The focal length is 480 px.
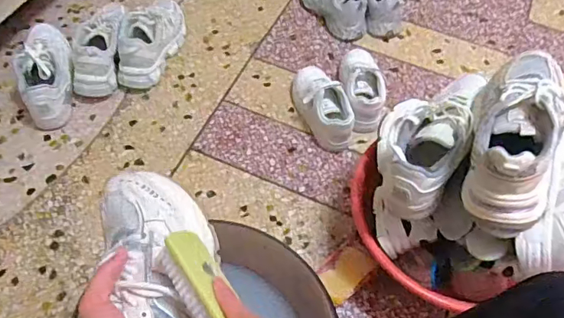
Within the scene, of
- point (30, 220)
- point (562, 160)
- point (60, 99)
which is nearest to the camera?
point (562, 160)

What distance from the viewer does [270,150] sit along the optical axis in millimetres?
1053

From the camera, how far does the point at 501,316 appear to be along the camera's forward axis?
0.379 meters

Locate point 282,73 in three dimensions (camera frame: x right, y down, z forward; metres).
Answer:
(-0.003, -0.206, 1.205)

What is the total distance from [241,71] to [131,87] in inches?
10.57

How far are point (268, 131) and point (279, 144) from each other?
4.4 centimetres

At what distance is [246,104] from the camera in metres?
1.136

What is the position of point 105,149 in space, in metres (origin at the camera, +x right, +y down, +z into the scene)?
(-0.389, -0.022, 1.044)

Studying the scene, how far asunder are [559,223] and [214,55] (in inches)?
33.86

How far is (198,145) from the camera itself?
1.057 metres

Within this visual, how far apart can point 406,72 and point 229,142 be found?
48.5 centimetres

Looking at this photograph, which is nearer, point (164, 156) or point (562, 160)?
point (562, 160)

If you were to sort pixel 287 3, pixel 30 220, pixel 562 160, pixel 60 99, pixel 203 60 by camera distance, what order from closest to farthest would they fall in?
1. pixel 562 160
2. pixel 30 220
3. pixel 60 99
4. pixel 203 60
5. pixel 287 3

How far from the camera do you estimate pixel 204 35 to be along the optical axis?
4.193 ft

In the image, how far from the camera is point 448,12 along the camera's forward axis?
1.393m

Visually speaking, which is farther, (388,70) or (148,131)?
(388,70)

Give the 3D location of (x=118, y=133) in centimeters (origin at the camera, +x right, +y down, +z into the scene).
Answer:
(-37.1, -5.7, 107.4)

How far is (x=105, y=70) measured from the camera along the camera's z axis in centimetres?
111.8

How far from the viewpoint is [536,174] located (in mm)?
605

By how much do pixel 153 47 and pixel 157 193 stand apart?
734 mm

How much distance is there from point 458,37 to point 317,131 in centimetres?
51.0

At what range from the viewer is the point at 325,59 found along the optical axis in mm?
1247

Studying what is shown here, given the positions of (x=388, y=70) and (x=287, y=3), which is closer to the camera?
(x=388, y=70)
